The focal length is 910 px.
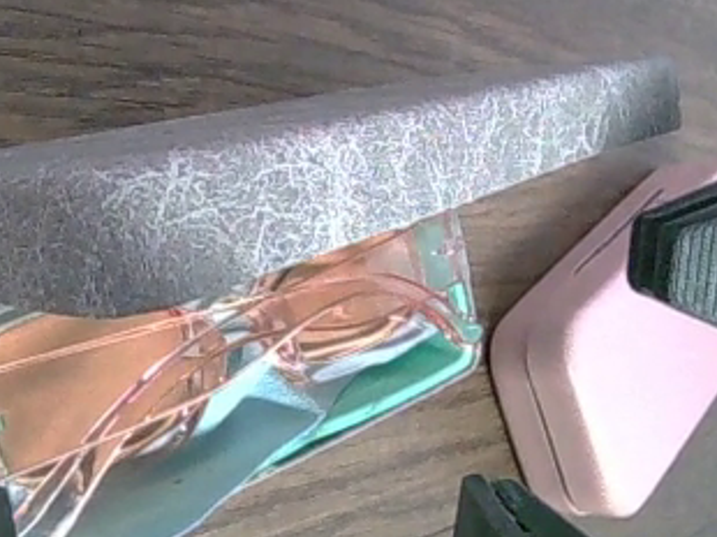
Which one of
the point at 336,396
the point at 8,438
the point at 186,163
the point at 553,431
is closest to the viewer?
the point at 186,163

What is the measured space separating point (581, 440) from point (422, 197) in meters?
0.170

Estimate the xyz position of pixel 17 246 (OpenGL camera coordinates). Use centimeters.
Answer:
(-4.0, 0.2, -10.3)

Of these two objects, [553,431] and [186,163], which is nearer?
[186,163]

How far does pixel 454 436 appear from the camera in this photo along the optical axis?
28.2cm

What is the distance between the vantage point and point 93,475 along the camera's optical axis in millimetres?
172

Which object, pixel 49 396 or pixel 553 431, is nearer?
pixel 49 396

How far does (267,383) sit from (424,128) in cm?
9.7

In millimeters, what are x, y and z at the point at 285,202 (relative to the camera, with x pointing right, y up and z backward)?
(-9, 8, -112)

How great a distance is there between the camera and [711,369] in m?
0.344

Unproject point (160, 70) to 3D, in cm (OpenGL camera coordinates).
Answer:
(-4.6, 4.6, -20.4)

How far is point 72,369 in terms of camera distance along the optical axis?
0.571ft

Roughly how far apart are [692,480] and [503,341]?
161mm

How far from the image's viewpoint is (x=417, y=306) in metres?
0.258

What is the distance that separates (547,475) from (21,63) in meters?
0.205

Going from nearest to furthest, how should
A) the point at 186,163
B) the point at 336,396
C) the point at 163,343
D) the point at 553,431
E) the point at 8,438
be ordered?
the point at 186,163 → the point at 8,438 → the point at 163,343 → the point at 336,396 → the point at 553,431

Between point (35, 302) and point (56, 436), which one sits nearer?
point (35, 302)

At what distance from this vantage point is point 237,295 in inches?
8.42

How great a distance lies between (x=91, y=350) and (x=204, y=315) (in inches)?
1.35

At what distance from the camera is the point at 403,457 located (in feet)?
0.864

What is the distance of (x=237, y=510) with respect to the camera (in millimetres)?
216

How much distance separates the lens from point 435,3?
289 mm

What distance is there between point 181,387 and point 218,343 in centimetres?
1.6
